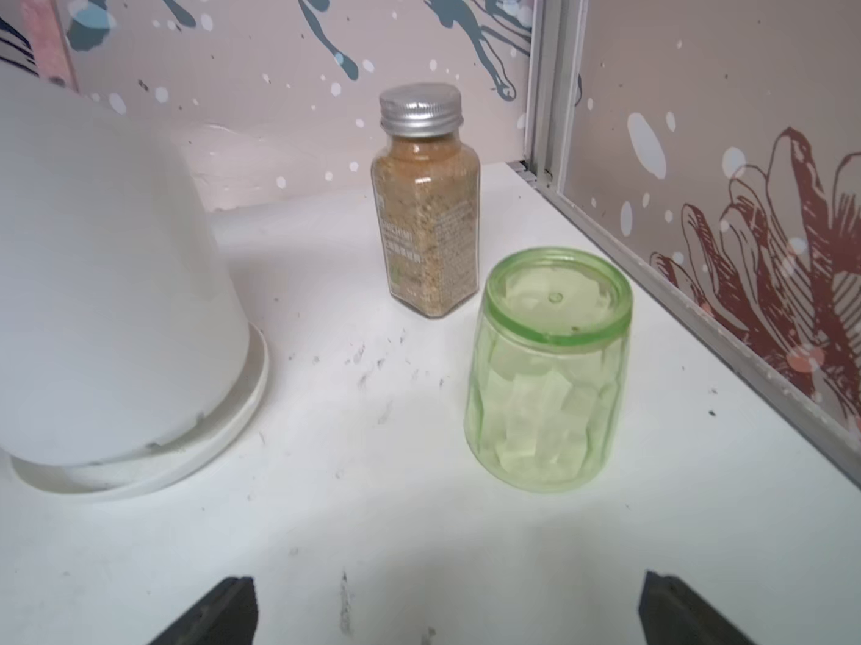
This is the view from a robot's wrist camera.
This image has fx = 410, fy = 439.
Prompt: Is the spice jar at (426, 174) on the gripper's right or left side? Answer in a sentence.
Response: In this image, the spice jar at (426, 174) sits on the gripper's left.

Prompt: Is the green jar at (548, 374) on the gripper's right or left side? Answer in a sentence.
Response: In this image, the green jar at (548, 374) sits on the gripper's right.

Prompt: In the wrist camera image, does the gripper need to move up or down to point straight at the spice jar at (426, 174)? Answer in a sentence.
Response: For pointing at the spice jar at (426, 174), the required shift in the wrist image is up.

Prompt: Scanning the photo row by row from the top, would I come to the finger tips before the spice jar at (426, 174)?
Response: No.

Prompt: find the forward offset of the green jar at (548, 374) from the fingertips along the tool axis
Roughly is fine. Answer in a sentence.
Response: The approach-axis offset between the TCP and the green jar at (548, 374) is 67 millimetres.

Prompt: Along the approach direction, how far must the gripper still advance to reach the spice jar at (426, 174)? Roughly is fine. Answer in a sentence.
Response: Moving straight along its axis, the tool tip reaches the level of the spice jar at (426, 174) after 169 millimetres.

